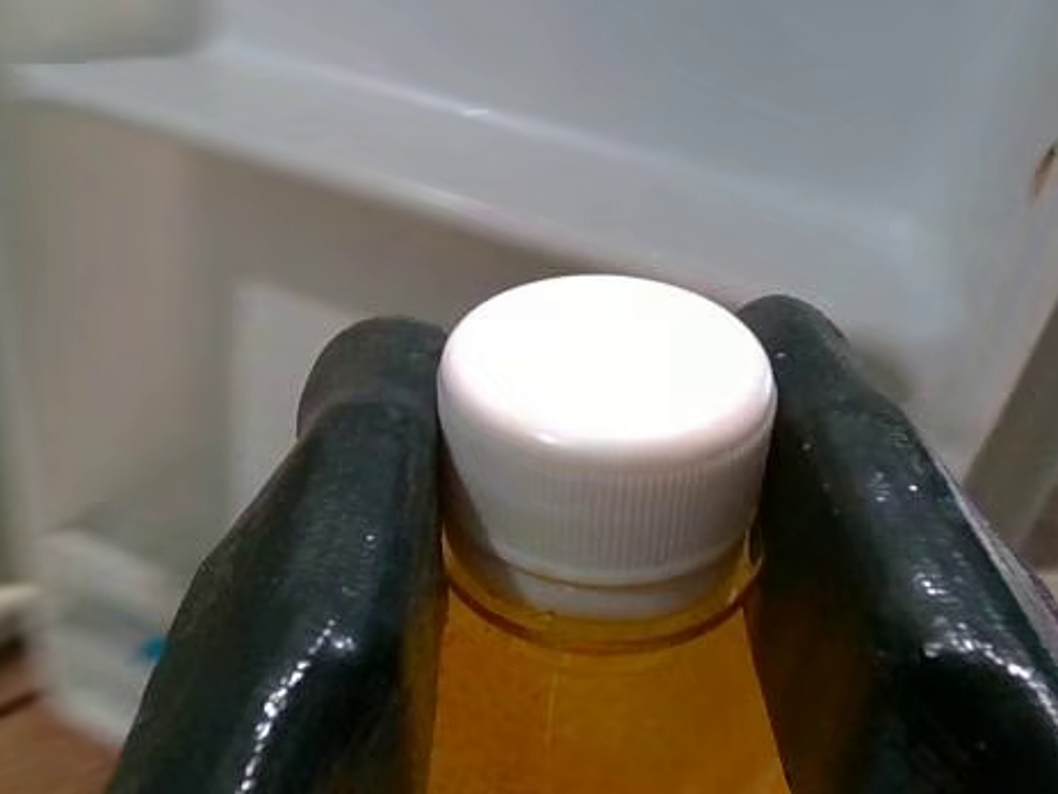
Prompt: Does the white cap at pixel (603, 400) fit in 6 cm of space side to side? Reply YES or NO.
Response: YES

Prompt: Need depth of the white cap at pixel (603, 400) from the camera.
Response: 7.1 cm

